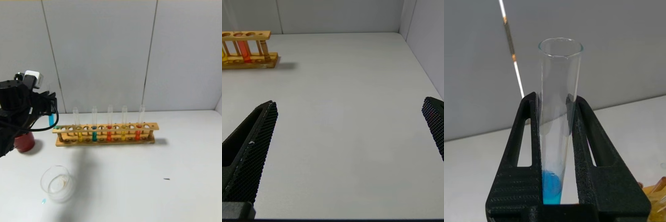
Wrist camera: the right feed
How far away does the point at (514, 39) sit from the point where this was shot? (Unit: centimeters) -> 27.5 centimeters
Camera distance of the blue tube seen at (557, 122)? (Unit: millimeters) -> 116 millimeters
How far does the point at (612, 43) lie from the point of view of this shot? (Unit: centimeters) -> 32.0 centimeters
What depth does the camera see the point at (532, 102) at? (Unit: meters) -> 0.123 meters
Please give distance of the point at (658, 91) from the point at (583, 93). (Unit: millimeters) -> 160 millimeters
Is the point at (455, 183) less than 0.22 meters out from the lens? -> nope
